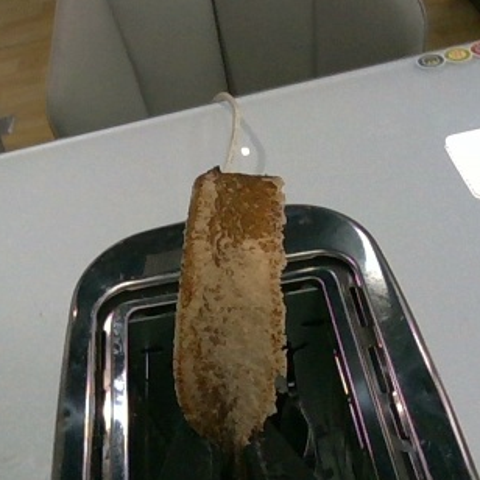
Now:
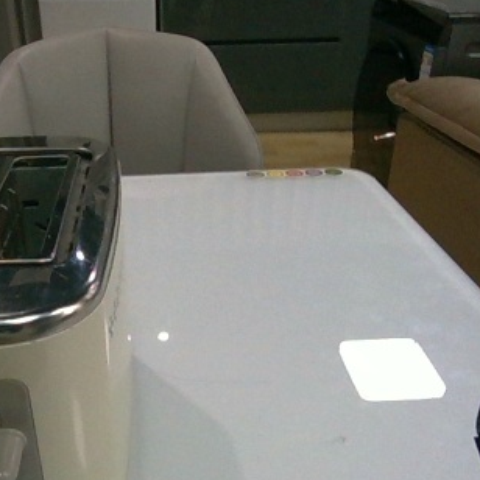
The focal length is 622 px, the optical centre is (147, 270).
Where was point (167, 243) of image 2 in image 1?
[352, 206]
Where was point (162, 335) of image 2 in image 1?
hidden
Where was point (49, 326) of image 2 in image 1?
out of view
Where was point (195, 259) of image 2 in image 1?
[397, 229]
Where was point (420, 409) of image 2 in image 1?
out of view
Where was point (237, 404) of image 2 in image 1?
out of view
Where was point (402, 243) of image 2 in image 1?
out of view
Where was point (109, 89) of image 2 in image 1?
out of view
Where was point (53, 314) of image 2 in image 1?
out of view
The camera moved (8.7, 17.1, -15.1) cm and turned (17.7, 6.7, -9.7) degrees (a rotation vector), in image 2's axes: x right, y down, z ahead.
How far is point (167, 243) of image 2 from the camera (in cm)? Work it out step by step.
In image 1: (352, 206)
Lens distortion: small
Without the rotation = (352, 206) rotated by (-17.7, -6.7, 9.7) degrees = (269, 428)
Parallax in y = 428 − 243 = 185 px
Pixels from centre = 428 − 270 = 158 px
Depth = (focal length × move down − pixels from centre × move ahead) / parallax = (622 × 17.1 − 158 × (-15.1)) / 185 = (10636.2 − (-2385.8)) / 185 = 13022 / 185 = 70.4 cm
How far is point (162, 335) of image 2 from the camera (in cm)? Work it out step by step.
In image 1: hidden, so can't triangulate
Estimated depth ≈ 55.7 cm
